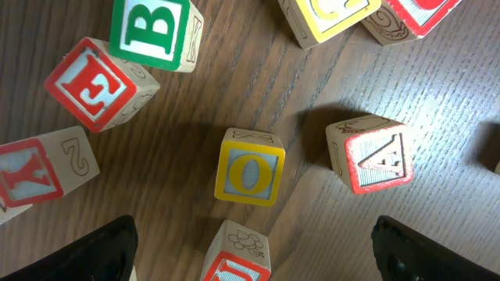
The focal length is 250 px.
fingertip advance needed to reach the block seen at 101,85 (centimeters): 3.6
forward gap from fingertips along the gripper's axis to the yellow cube seen at 320,18 (centimeters): 4.3
hand lateral shift for the yellow cube seen at 320,18 (centimeters; count right as positive): +2.9
EE-frame vertical error the block seen at 101,85 (centimeters; count up as positive): +4.6
L/R of the block seen at 101,85 w.r.t. gripper: left
